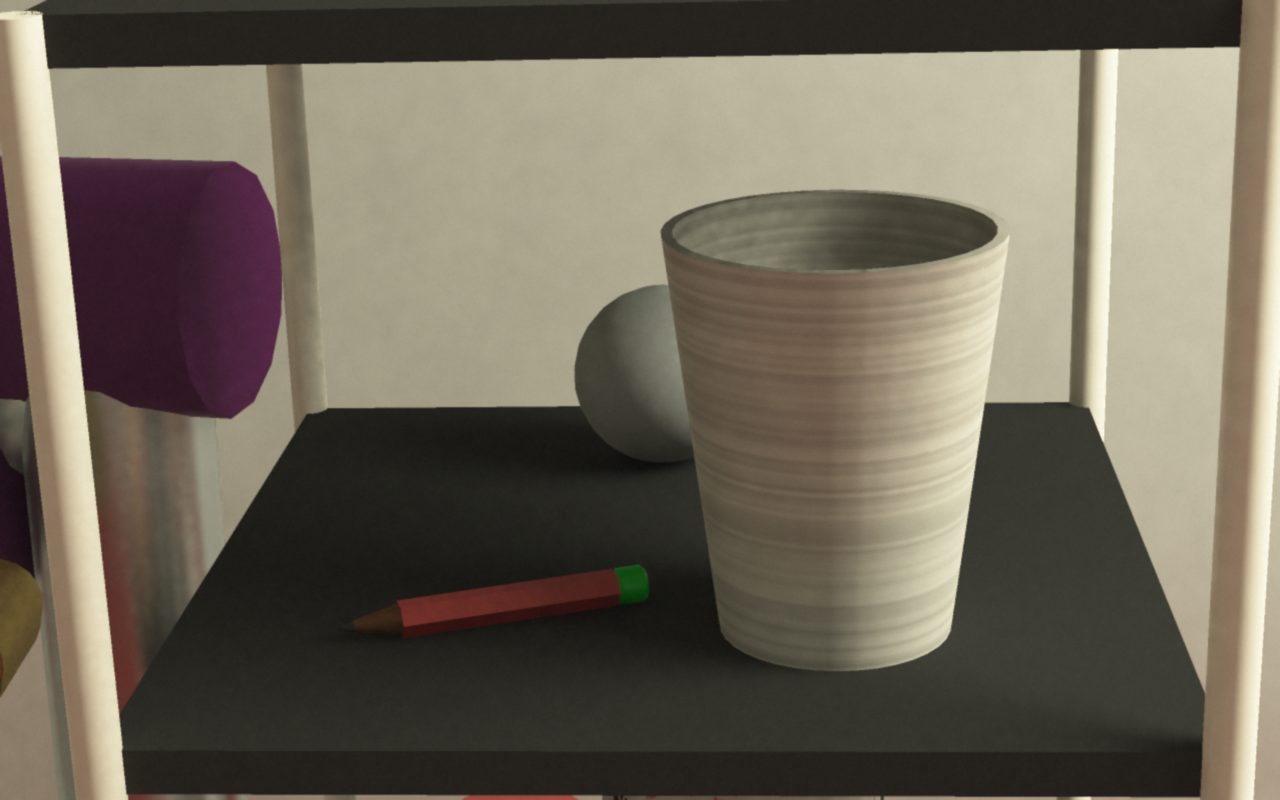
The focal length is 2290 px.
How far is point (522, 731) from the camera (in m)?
0.555
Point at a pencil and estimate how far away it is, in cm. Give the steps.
Location: (506, 603)
Opposite edges: (338, 628), (648, 582)
Apparent span = sqrt((648 - 338)^2 + (628 - 582)^2) = 313 px
Physical span ≈ 8.5 cm
Distance = focal length * physical span / apparent span = 2290 * 8.5 / 313 = 62.2 cm
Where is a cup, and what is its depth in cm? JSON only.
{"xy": [835, 411], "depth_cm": 55.2}
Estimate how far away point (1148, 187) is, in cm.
121.4
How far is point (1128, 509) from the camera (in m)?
0.686
